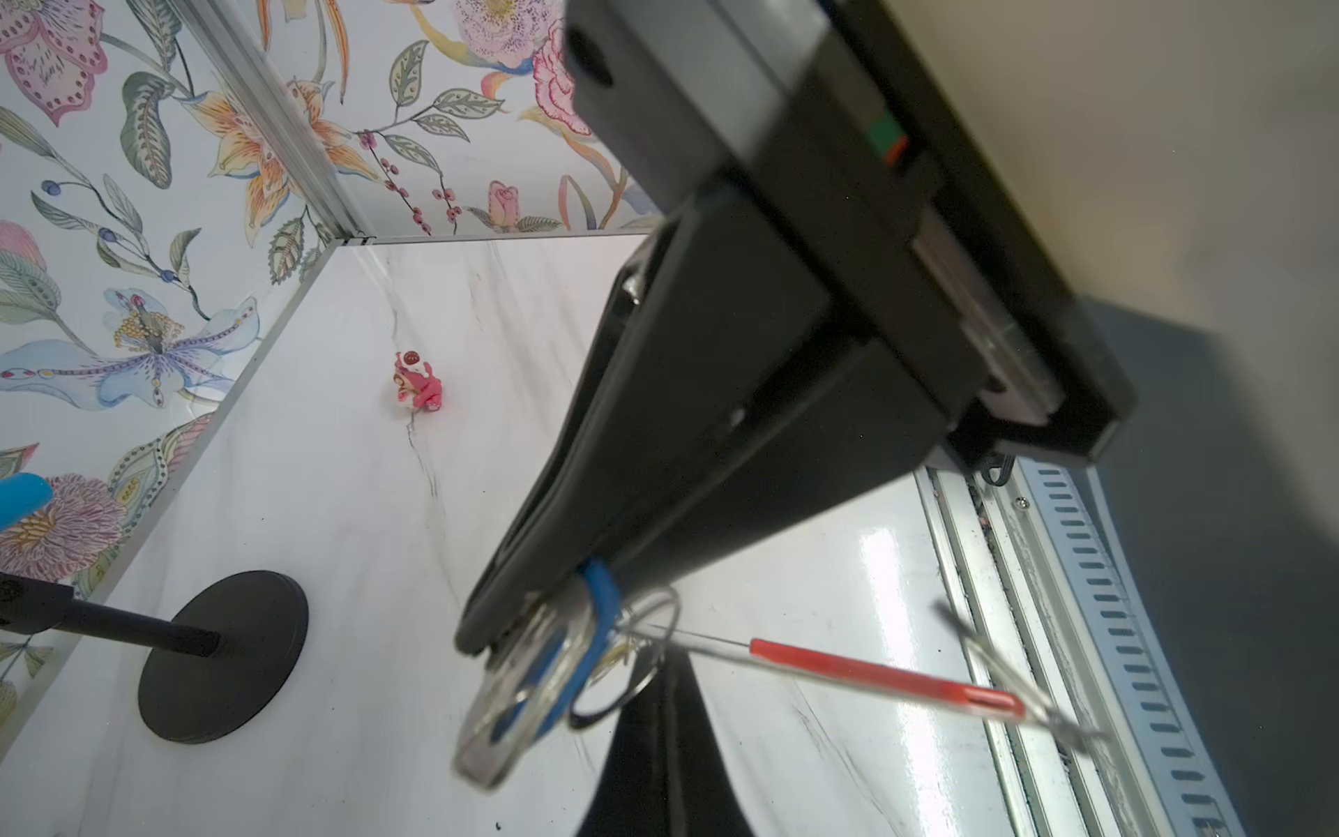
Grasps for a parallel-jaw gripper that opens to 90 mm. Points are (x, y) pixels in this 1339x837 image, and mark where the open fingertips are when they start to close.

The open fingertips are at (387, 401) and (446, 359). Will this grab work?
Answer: Yes

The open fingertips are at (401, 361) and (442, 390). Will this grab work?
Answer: Yes

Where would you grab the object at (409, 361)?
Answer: [[384, 387], [450, 375]]

